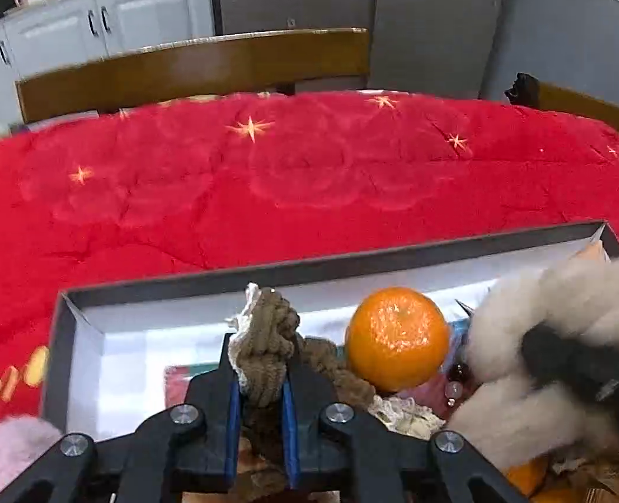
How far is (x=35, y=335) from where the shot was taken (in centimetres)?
14.0

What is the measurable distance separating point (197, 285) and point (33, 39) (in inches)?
60.76

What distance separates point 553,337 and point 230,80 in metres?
0.479

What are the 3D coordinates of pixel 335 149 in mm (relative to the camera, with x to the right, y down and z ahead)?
(19, -73, 251)

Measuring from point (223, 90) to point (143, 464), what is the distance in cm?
48.6

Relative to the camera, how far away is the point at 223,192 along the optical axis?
0.218m

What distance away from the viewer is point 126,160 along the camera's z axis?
23.3cm

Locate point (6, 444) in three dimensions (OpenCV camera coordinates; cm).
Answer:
(-7.7, 5.2, 5.9)

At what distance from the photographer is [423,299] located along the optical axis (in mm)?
132

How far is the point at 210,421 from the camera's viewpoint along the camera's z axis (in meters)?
0.077

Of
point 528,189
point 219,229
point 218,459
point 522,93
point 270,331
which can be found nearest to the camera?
point 218,459

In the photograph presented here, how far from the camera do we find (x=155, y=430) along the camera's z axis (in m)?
0.067

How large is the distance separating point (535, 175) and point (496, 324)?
221mm

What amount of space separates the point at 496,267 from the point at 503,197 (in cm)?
9.4

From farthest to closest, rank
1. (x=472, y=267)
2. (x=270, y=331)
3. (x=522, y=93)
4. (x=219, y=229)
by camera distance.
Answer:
(x=522, y=93) → (x=219, y=229) → (x=472, y=267) → (x=270, y=331)

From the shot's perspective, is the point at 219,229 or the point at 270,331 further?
the point at 219,229

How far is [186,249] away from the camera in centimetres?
18.8

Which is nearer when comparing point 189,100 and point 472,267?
point 472,267

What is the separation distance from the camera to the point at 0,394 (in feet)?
0.383

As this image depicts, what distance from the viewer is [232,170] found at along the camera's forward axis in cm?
23.1

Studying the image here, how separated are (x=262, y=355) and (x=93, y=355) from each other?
0.088 m

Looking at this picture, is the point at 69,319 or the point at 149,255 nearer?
the point at 69,319

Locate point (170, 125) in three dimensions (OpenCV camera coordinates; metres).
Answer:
(-0.109, -0.103, 0.263)
